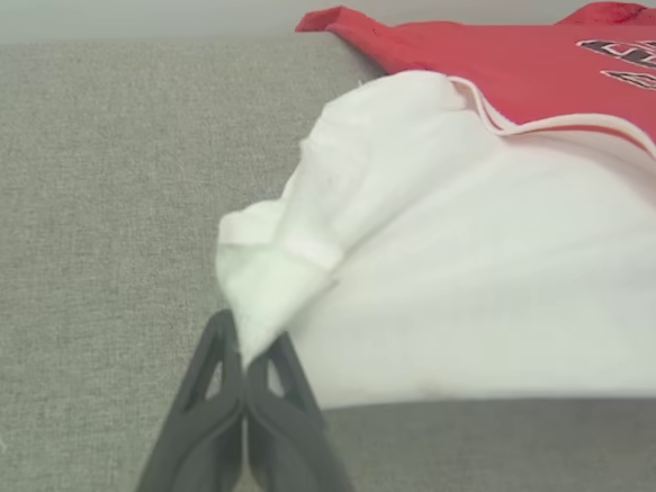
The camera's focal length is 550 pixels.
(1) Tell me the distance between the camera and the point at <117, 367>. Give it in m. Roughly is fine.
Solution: ~0.19 meters
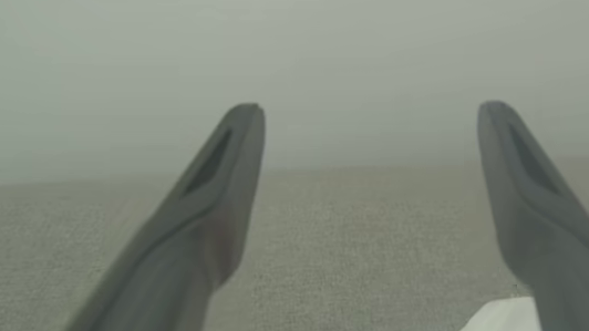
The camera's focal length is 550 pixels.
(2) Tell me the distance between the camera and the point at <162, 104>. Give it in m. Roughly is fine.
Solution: ~0.64 meters
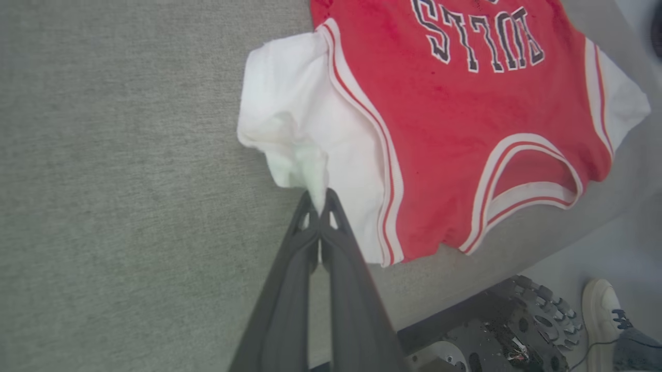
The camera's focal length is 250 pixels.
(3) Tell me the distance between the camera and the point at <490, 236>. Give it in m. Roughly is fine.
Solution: ~0.21 meters
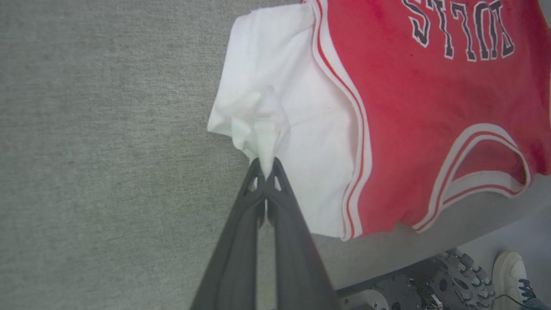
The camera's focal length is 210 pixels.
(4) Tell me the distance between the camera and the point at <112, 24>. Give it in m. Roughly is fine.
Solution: ~0.11 meters
